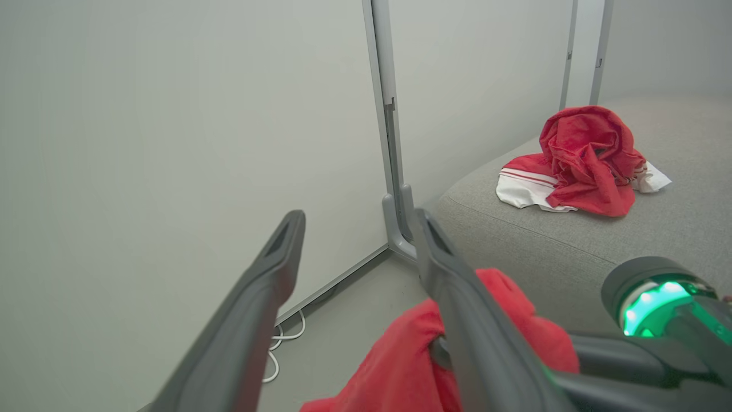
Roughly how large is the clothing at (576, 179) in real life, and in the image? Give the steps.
True span ≈ 16.8 cm
Edges: (541, 135), (606, 215)
Span in pixels = sqrt((606 - 541)^2 + (215 - 135)^2) = 103 px
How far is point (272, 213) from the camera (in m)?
0.621
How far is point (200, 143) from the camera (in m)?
0.497
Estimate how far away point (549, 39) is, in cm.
118.7
